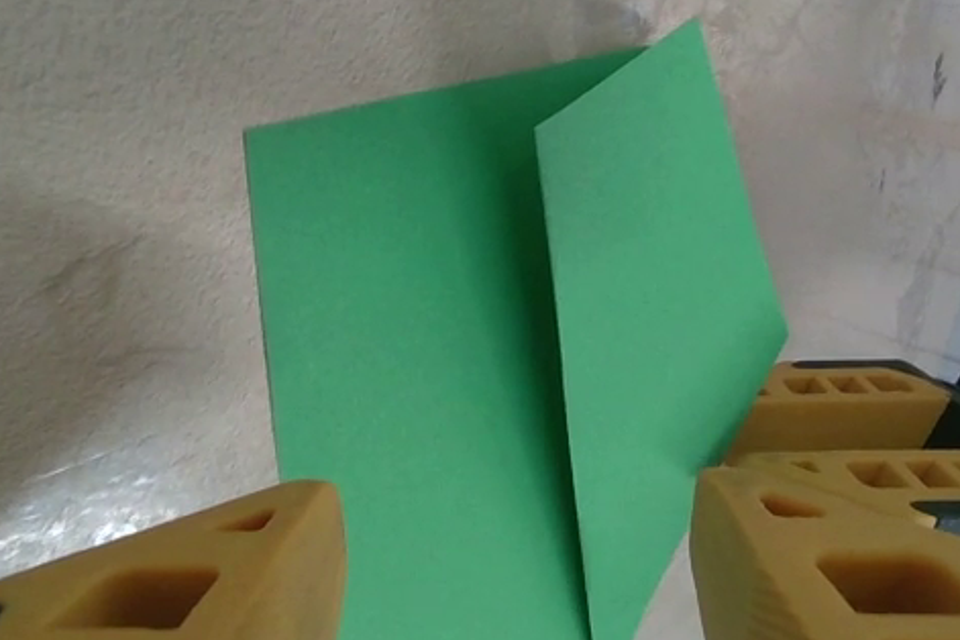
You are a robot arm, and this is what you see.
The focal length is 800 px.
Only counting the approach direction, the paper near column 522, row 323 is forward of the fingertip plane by 5.9 centimetres.
